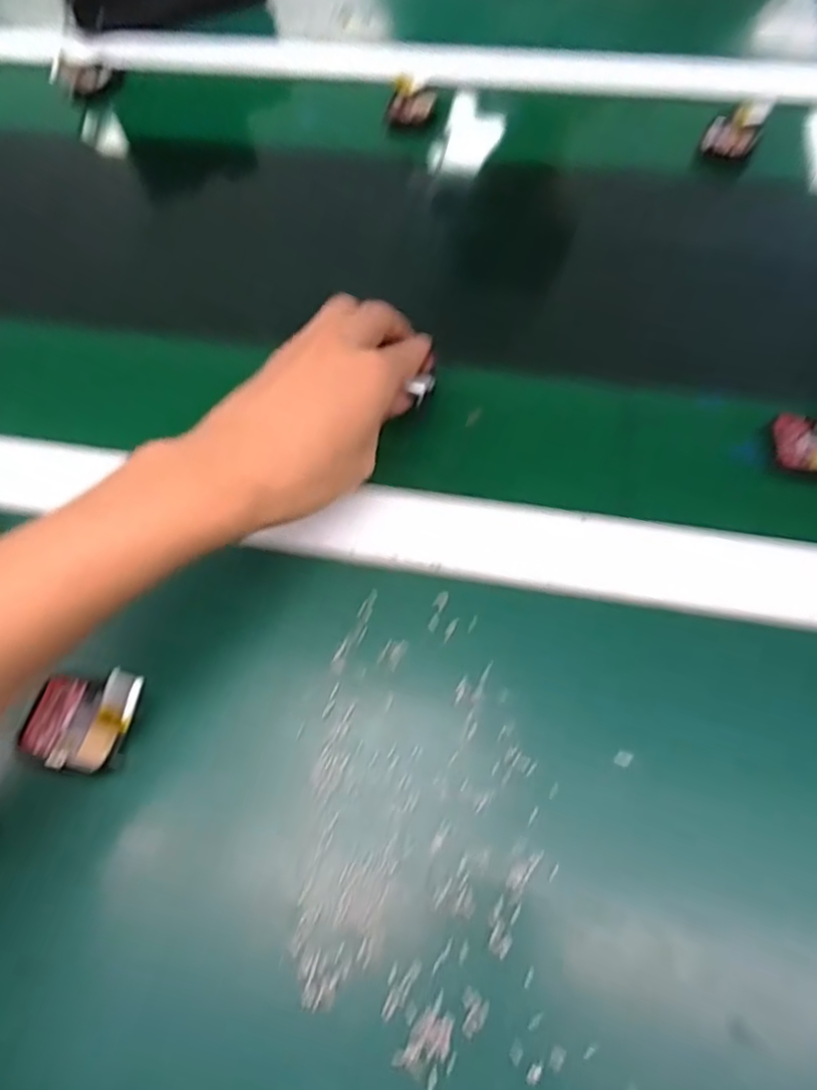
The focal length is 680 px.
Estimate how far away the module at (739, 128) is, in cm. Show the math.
Endpoints: (699, 155), (772, 104)
Actual size ≈ 6.4 cm
Size in pixels = √((772 − 699)² + (155 − 104)²) = 89 px
Depth = focal length × actual size ÷ size in pixels = 680 × 6.4 ÷ 89 = 48.9 cm
